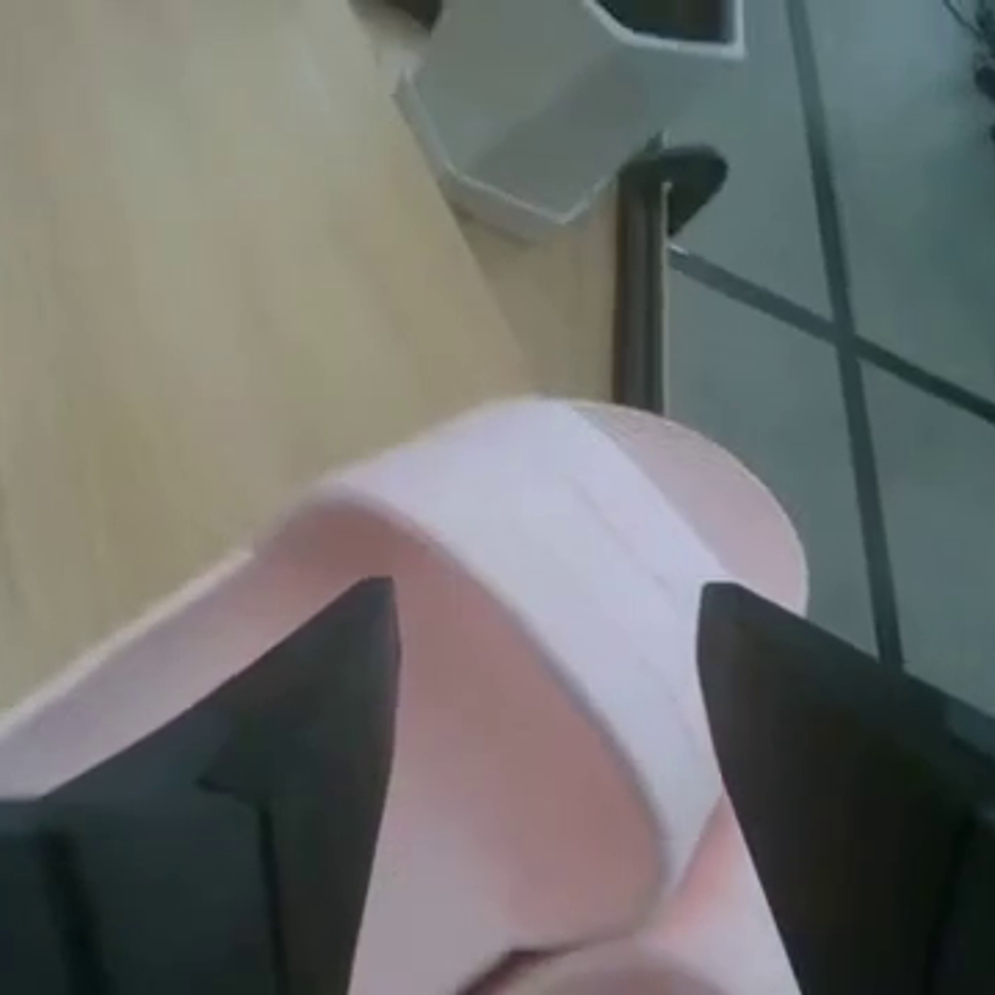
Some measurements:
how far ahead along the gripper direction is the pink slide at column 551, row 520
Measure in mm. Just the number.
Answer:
63
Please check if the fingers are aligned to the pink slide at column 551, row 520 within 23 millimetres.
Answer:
yep
